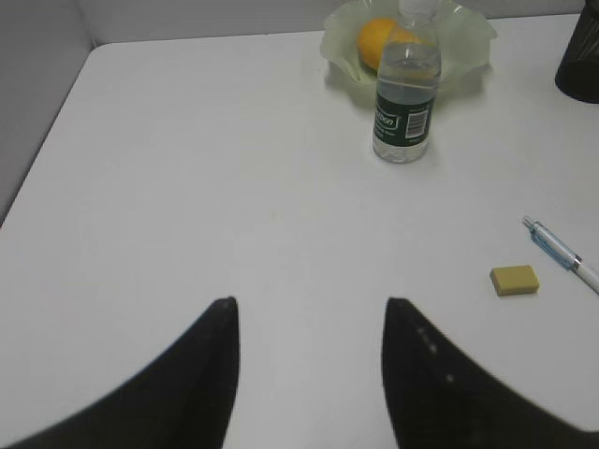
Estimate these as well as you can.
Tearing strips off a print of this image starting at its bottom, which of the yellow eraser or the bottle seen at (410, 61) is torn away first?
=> the yellow eraser
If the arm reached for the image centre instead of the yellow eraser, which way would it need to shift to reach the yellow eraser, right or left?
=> right
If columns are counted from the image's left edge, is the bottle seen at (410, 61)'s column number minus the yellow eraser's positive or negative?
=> negative
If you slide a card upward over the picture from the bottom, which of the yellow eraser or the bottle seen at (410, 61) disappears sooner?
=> the yellow eraser
